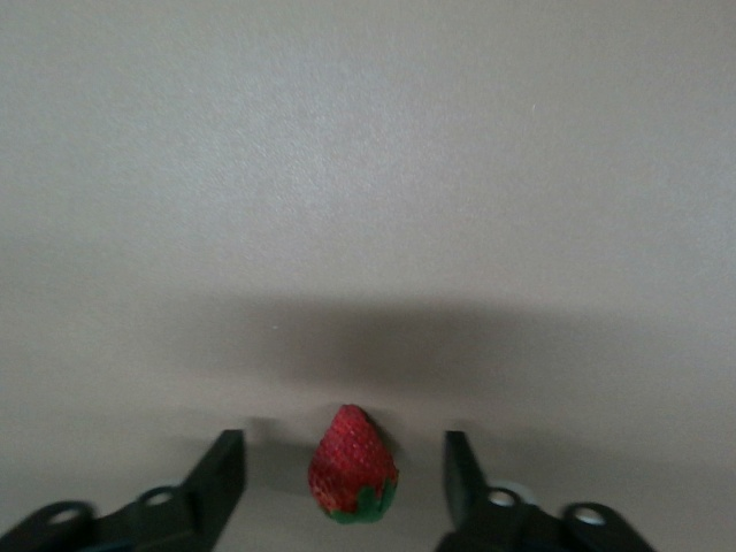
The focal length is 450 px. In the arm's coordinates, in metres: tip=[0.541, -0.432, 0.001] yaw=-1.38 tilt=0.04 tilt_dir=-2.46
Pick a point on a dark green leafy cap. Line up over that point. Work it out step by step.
Dark green leafy cap: at (367, 506)
Spot straight below the gripper: (343, 449)
Error right in the picture: about 0.009 m
Error up in the picture: about -0.012 m
Picture right, in the arm's axes = (cos(yaw), sin(yaw)) = (cos(-1.38), sin(-1.38)) = (0.190, -0.982)
Picture up, in the arm's axes = (-sin(yaw), cos(yaw)) = (0.982, 0.190)
Move = error right * picture right + error up * picture up = 0.009 * (0.190, -0.982) + (-0.012) * (0.982, 0.190) = (-0.010, -0.011) m
New position = tip + move = (0.541, -0.432) + (-0.010, -0.011) = (0.531, -0.443) m
Length of the move = sqrt((-0.010)^2 + (-0.011)^2) = 0.015 m
Already lined up (within 0.02 m)? 0.015 < 0.02, so yes
